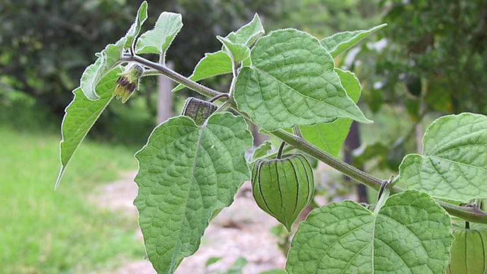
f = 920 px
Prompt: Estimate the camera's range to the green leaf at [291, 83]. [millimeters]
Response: The camera is 461 millimeters from the green leaf at [291, 83].

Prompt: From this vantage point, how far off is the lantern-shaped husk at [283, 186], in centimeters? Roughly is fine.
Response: Close to 51 centimeters.

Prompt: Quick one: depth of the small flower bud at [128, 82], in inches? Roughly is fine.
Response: About 19 inches from the camera.

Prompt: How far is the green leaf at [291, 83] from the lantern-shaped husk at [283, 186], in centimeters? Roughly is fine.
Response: Estimated: 7 centimeters.

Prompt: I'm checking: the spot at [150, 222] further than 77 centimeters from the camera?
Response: no

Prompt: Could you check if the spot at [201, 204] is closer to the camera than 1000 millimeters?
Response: yes

